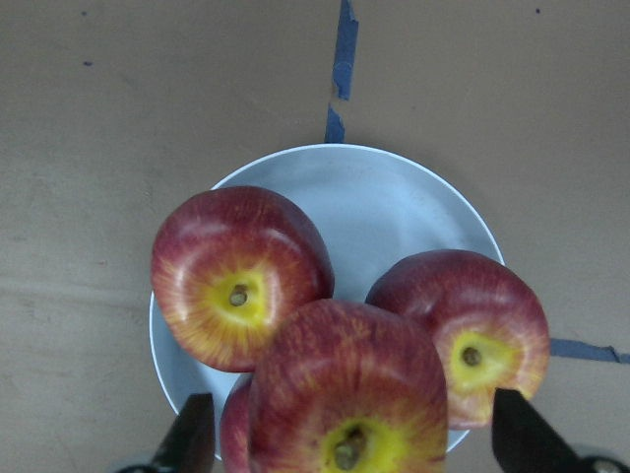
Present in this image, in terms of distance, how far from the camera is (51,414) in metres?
0.26

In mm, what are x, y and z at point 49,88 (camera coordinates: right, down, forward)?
(-139, -74, 231)

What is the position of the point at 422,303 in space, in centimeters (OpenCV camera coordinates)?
(4.0, 2.7, 17.7)

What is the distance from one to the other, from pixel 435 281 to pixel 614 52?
0.539 ft

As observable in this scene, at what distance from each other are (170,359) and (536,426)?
17.7cm

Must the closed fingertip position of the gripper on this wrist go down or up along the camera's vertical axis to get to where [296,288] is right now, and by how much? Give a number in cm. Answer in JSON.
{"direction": "up", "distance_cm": 3.9}

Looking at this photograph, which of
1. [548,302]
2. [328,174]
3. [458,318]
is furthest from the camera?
[548,302]

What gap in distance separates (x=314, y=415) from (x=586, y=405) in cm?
21.4

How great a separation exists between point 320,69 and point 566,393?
0.748 feet

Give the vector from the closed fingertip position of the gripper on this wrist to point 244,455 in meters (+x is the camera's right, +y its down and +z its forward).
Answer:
(-0.042, 0.032, 0.028)

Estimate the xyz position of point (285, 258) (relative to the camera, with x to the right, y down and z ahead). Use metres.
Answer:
(-0.014, 0.010, 0.175)

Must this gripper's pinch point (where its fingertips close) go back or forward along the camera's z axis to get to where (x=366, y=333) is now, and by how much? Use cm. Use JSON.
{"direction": "back", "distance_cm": 2.7}

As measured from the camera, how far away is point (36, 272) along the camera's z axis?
24.5 cm

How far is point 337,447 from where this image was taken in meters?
0.12

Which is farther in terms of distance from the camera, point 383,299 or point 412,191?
point 412,191

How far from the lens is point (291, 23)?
0.751 feet

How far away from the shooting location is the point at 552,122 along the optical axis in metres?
0.24

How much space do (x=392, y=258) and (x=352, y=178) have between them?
0.05 metres

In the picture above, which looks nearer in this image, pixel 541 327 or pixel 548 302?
pixel 541 327

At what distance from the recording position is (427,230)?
0.778 feet

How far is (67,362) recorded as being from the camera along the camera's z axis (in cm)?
25.3

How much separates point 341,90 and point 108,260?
15.3 centimetres

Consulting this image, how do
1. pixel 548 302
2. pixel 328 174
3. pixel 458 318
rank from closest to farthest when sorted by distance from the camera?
pixel 458 318 → pixel 328 174 → pixel 548 302

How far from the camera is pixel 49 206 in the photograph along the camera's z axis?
240 mm

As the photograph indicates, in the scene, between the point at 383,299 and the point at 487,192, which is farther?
the point at 487,192

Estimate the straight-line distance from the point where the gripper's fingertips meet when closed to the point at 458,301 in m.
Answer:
0.06

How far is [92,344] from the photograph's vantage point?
25.2cm
